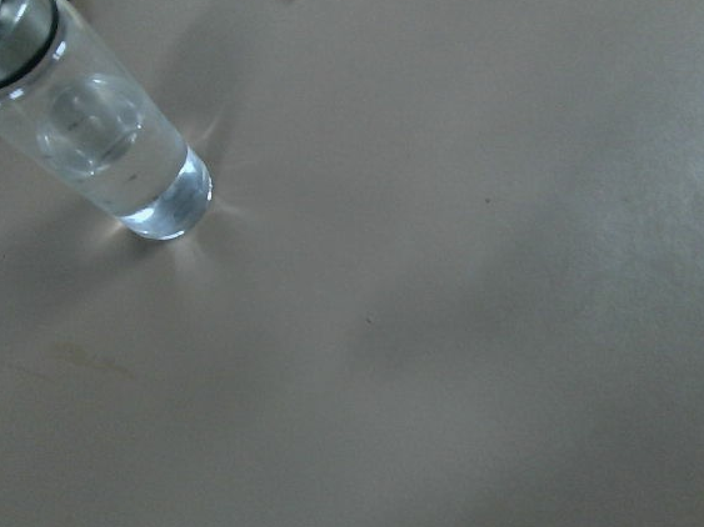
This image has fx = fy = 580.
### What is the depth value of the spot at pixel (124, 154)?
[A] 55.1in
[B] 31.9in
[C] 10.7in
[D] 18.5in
[C] 10.7in

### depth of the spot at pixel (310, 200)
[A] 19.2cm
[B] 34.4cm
[B] 34.4cm

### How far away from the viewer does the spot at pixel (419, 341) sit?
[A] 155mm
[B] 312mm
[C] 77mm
[B] 312mm

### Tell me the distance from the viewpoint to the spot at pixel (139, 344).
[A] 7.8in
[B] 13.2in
[B] 13.2in

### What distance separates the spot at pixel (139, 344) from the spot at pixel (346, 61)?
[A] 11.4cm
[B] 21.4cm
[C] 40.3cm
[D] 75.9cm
[B] 21.4cm

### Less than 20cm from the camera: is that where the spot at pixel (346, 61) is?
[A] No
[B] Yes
[A] No

